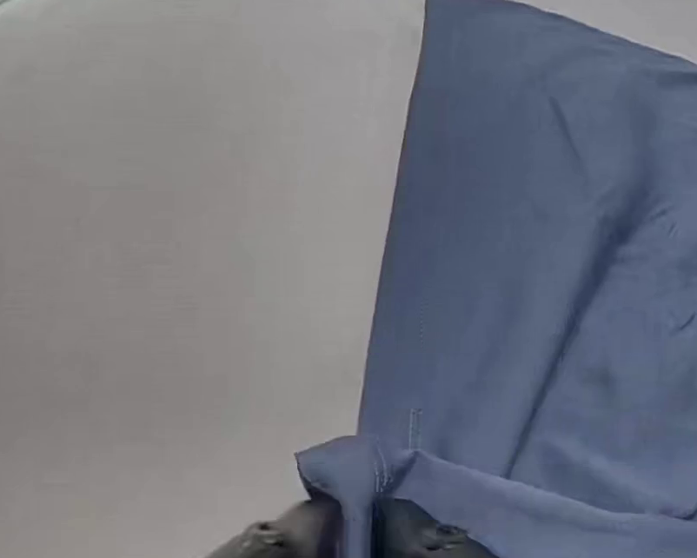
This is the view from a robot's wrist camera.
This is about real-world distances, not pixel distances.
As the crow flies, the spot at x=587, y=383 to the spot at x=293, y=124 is 18.6 centimeters.
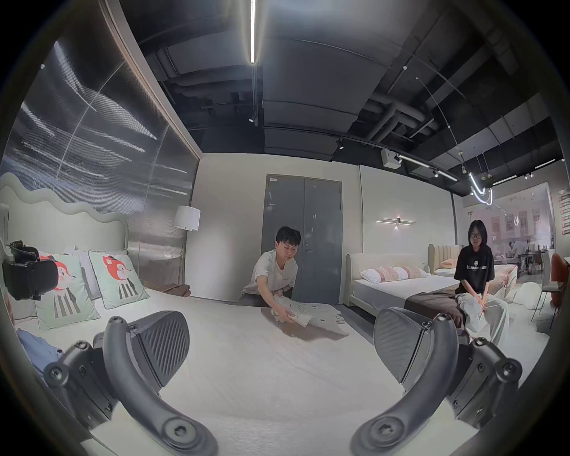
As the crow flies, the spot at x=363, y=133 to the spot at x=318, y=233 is 249.6 centimeters.
